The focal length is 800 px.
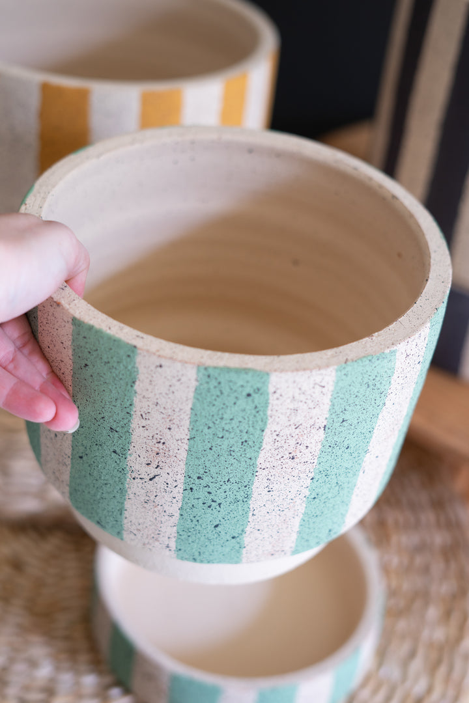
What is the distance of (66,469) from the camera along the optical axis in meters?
0.48

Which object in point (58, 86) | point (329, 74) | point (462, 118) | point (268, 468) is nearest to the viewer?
point (268, 468)

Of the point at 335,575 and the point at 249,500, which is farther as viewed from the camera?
the point at 335,575

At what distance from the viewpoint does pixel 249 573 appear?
51 cm

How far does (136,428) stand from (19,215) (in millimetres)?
131

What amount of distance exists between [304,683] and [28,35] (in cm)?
66

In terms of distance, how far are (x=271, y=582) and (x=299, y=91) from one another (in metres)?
0.74

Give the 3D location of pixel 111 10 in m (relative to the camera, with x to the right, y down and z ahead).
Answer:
(-0.13, -0.35, 0.82)

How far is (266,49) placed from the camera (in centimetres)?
70

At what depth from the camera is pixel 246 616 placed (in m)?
0.71

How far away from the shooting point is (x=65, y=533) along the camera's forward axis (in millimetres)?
807

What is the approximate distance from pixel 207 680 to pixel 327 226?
352 mm

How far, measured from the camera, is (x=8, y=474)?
2.54 feet

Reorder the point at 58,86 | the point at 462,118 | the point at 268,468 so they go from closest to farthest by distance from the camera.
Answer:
1. the point at 268,468
2. the point at 58,86
3. the point at 462,118

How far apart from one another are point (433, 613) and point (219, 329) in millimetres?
333

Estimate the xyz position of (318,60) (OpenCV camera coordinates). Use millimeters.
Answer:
(119, -413, 1137)

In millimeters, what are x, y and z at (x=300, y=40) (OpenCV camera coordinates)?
(92, -434, 1115)

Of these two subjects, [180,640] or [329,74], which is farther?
[329,74]

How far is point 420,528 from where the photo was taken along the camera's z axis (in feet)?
2.70

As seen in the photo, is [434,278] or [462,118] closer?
[434,278]

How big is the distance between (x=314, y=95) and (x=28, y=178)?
2.13ft

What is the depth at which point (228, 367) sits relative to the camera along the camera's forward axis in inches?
15.2

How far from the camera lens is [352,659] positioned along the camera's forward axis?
640mm
